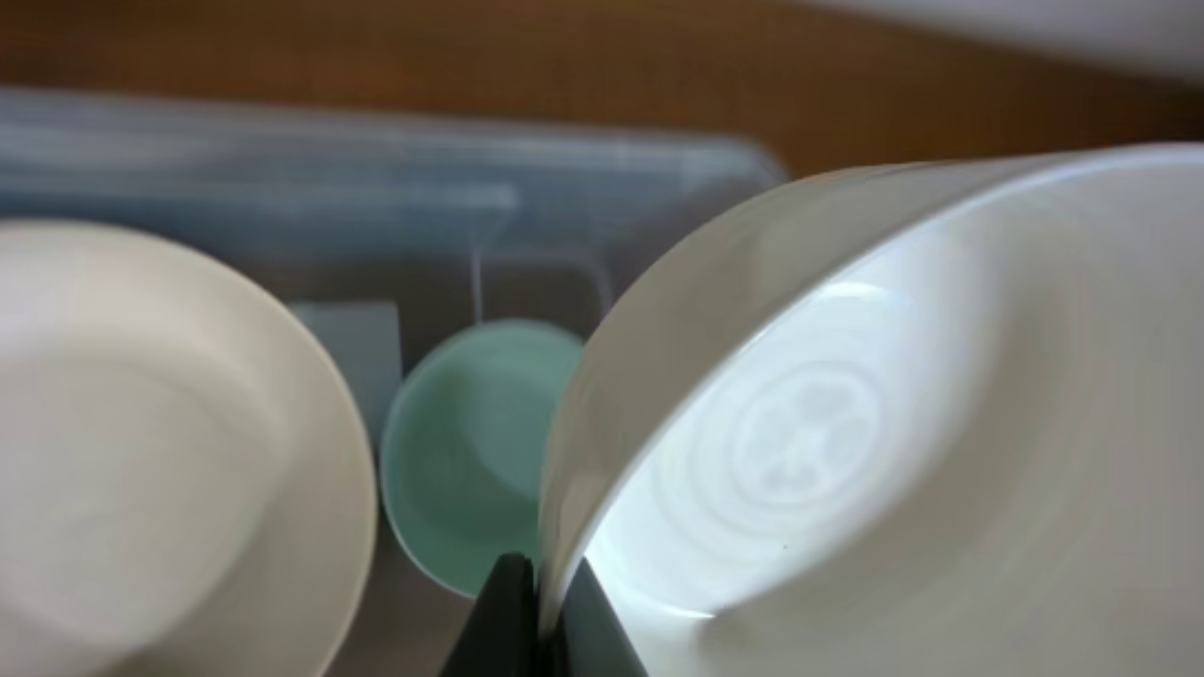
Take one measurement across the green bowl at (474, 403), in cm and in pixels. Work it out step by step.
True size ≈ 11.5 cm
Opposite edges: (440, 583), (497, 321)
Size in the image = √((497 - 440)² + (583 - 321)²) = 268 px
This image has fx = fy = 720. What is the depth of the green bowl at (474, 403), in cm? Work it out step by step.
Depth = focal length × true size / size in the image = 720 × 11.5 / 268 = 30.9 cm
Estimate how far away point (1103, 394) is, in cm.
13.2
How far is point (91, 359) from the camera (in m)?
0.275
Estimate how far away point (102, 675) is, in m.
0.267
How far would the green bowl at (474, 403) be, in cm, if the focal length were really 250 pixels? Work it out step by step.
Depth = focal length × true size / size in the image = 250 × 11.5 / 268 = 10.7 cm
